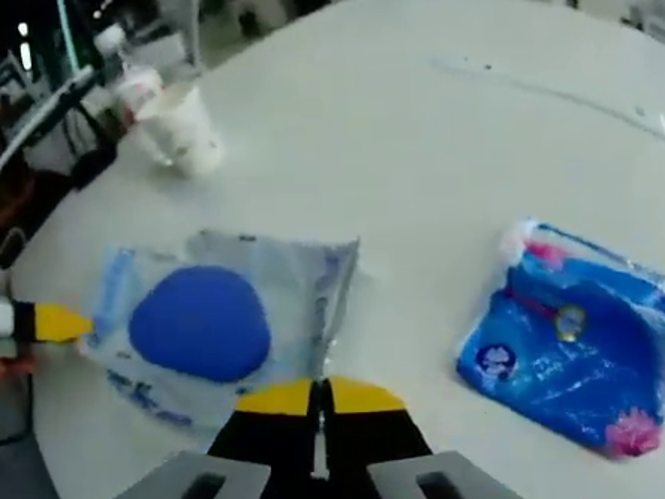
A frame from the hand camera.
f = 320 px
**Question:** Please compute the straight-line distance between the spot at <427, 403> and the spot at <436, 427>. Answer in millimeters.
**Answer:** Measured in 3D, the distance from the spot at <427, 403> to the spot at <436, 427> is 13 millimeters.

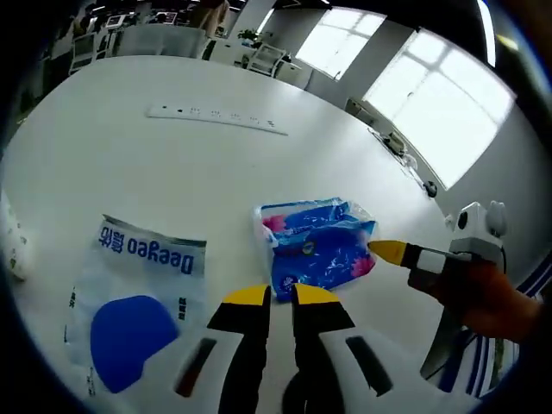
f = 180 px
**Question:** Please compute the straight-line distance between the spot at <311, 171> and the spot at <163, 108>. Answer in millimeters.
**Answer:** Measured in 3D, the distance from the spot at <311, 171> to the spot at <163, 108> is 298 millimeters.

